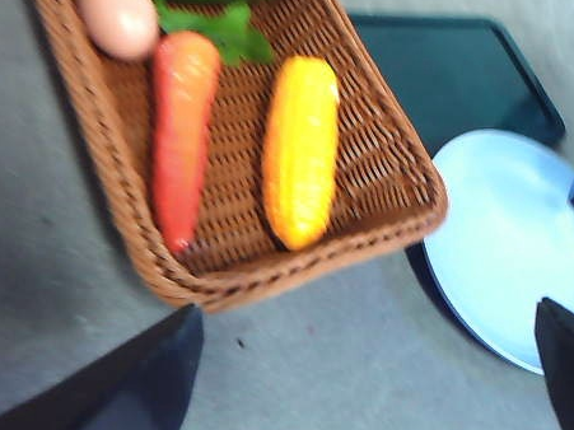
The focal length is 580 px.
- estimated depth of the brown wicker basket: 31 cm
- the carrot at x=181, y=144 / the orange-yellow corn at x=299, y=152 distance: 7 cm
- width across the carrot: 3 cm
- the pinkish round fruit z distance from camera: 35 cm
